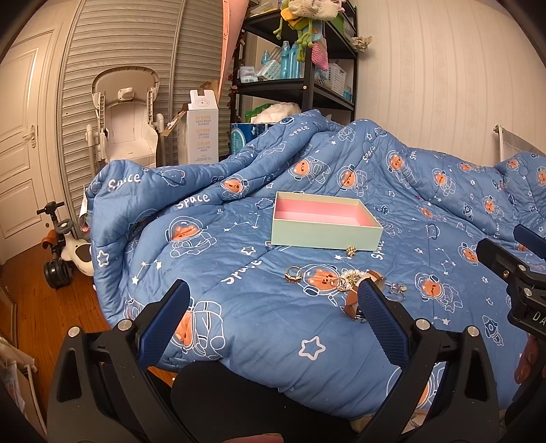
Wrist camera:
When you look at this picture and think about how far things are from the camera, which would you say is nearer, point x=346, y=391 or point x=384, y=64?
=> point x=346, y=391
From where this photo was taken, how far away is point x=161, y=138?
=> 1.183m
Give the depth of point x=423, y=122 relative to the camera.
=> 1.082m
